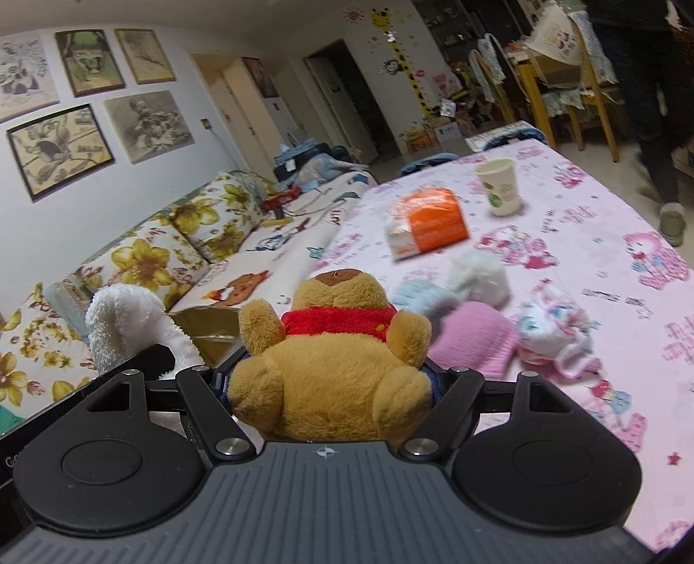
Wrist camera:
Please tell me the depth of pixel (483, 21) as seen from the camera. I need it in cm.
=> 304.9 centimeters
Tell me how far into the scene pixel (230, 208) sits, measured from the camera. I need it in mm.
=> 1449 millimeters
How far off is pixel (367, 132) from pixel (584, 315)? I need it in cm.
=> 476.3 centimeters
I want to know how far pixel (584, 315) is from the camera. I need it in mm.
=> 179 millimeters
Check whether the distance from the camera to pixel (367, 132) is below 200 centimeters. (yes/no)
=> no
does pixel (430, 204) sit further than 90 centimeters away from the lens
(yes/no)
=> no
